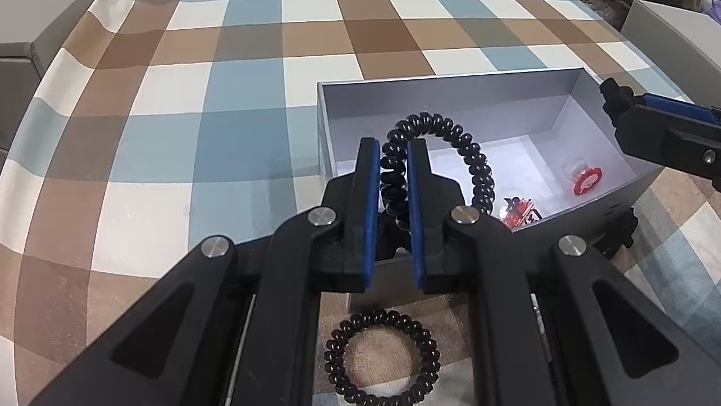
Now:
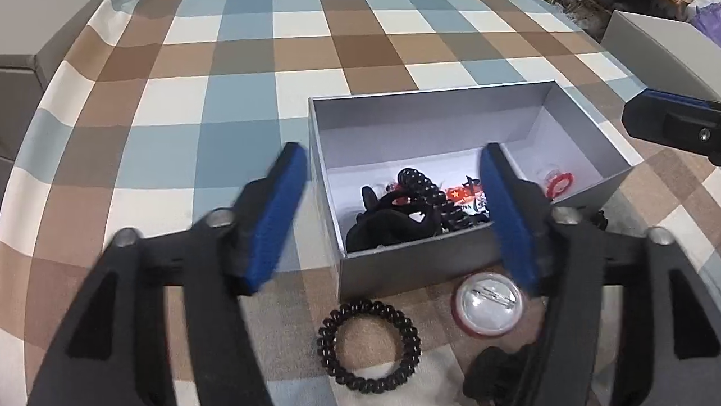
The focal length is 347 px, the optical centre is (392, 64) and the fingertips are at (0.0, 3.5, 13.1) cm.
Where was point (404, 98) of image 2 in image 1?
[420, 84]
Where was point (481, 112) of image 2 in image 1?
[503, 100]
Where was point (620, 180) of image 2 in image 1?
[655, 176]
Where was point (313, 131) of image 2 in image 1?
[322, 119]
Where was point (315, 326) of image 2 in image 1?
[322, 339]
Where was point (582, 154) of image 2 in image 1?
[612, 148]
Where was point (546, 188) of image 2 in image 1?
[573, 184]
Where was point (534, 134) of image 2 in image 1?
[559, 125]
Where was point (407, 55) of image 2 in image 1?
[424, 41]
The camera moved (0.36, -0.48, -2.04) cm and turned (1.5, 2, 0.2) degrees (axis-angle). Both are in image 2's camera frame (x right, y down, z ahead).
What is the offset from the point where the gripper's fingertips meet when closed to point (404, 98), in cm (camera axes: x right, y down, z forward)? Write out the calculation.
Same point in image 1: (420, 84)
Lens distortion: small
Without the rotation = (420, 84) rotated by (-1.5, -2, -0.2) degrees = (408, 93)
Disparity in y = 93 - 98 = -5 px, too small to triangulate
Depth by eye ≈ 20.7 cm
Right of the camera = (x - centre x) × depth / focal length = (404 - 392) × 20.7 / 347 = 0.7 cm
Down from the camera = (y - centre y) × depth / focal length = (98 - 64) × 20.7 / 347 = 2.0 cm
Offset = (right, down, depth) - fingertips = (0.7, 2.0, 20.7) - (0.0, 3.5, 13.1) = (0.7, -1.5, 7.6) cm
Would the fingertips close on that exact spot? no
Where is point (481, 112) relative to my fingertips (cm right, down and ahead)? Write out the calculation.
Same point in image 1: (503, 100)
Lens distortion: too large to triangulate
Depth by eye ≈ 23.4 cm
Right of the camera ≈ 6.2 cm
Down from the camera ≈ 3.3 cm
Offset = (right, down, depth) - fingertips = (6.2, 3.3, 23.4) - (0.0, 3.5, 13.1) = (6.2, -0.2, 10.3) cm
Would the fingertips close on that exact spot? no
